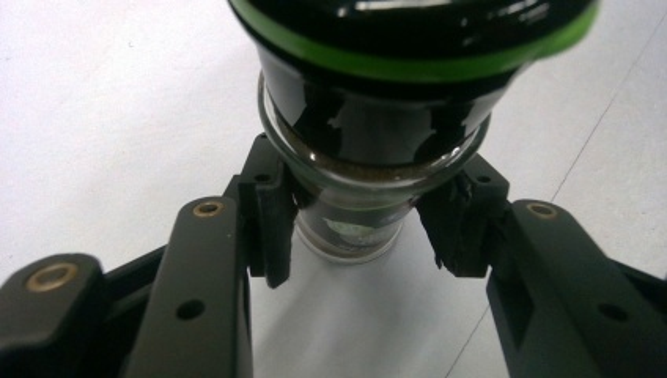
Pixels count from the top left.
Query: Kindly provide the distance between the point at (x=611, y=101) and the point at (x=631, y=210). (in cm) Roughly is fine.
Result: Roughly 5 cm in a straight line.
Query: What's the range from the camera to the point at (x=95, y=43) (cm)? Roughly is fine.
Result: I'd estimate 16 cm.
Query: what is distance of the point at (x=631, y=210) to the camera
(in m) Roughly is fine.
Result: 0.14 m from the camera.
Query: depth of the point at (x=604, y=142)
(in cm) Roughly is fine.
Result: 15 cm from the camera.
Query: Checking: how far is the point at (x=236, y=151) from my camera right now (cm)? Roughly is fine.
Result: The camera is 14 cm from the point at (x=236, y=151).
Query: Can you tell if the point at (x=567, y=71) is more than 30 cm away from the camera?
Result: no
